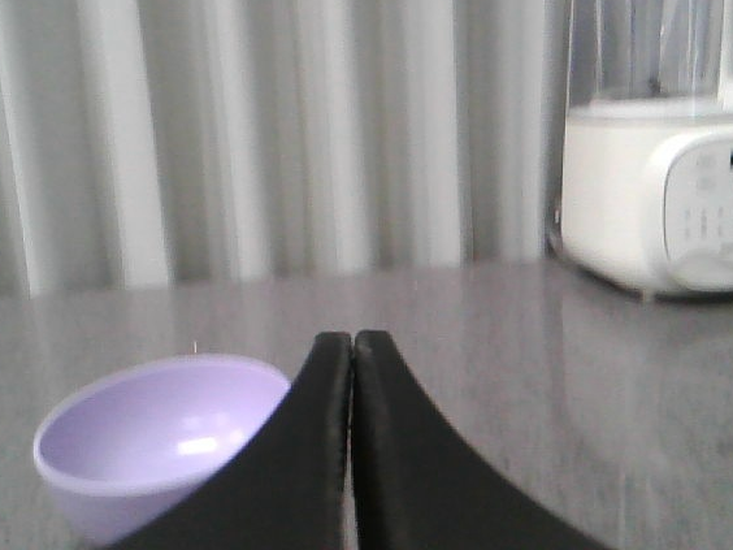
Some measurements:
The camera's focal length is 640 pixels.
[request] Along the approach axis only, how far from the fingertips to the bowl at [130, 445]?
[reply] 0.212 m.
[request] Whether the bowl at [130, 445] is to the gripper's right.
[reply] No.
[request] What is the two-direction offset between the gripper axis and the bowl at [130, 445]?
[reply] Left 0.131 m, then down 0.195 m.
